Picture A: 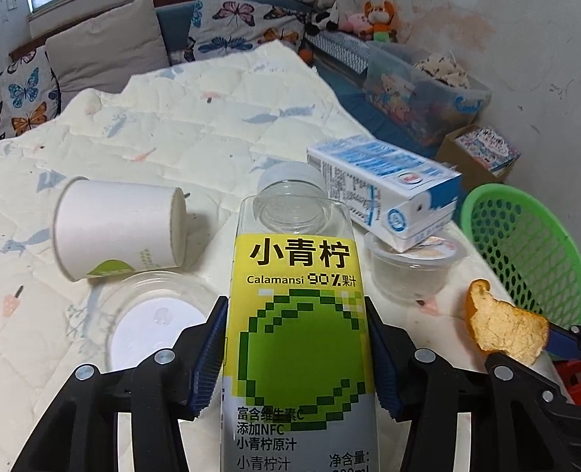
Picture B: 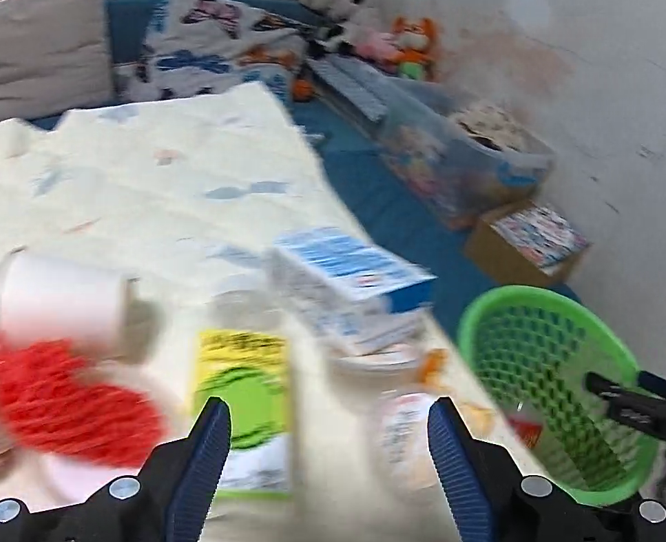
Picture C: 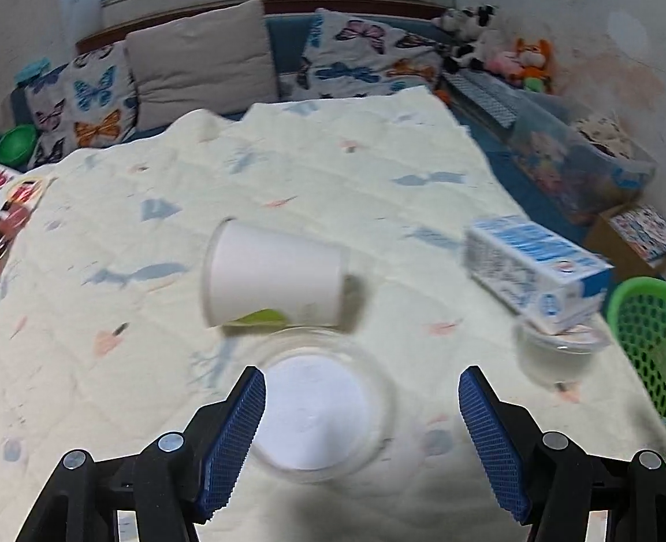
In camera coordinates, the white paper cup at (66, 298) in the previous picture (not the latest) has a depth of 20.5cm.
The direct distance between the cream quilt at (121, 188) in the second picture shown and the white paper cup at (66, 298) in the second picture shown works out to 20.4cm.
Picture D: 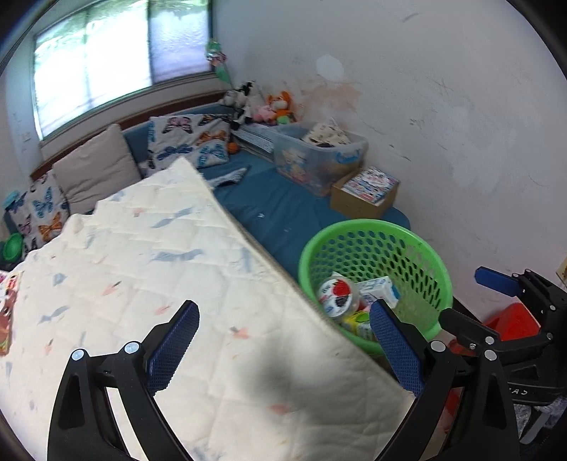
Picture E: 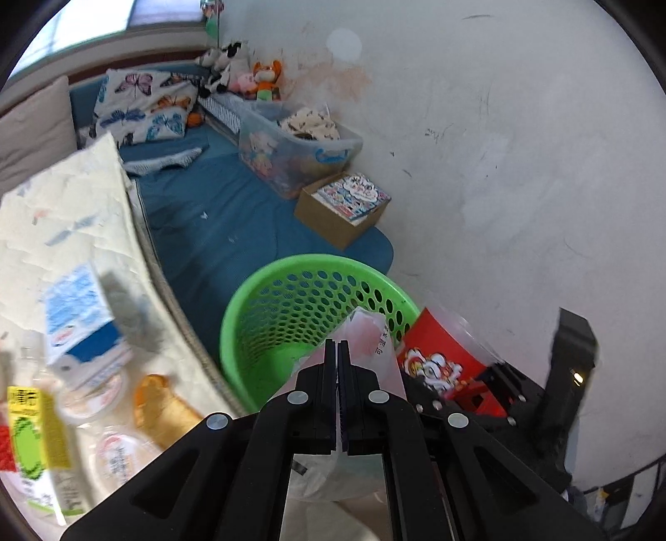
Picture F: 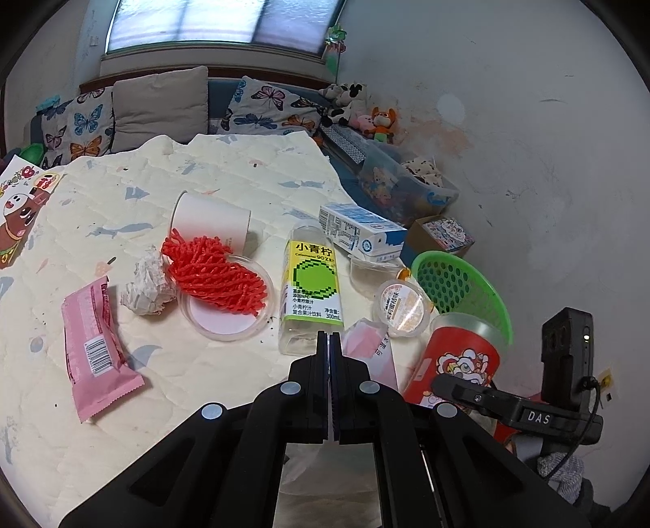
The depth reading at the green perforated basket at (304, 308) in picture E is 42.0cm.
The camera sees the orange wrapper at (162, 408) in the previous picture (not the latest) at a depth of 14.5cm.
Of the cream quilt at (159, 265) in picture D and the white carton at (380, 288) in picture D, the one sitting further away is the white carton.
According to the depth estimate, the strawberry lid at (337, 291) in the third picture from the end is 38.4cm from the camera.
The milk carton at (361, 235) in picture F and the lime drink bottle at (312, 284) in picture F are 9.4cm apart.
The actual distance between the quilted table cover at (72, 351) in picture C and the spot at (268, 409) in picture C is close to 16.9cm.
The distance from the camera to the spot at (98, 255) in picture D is 29.9cm.
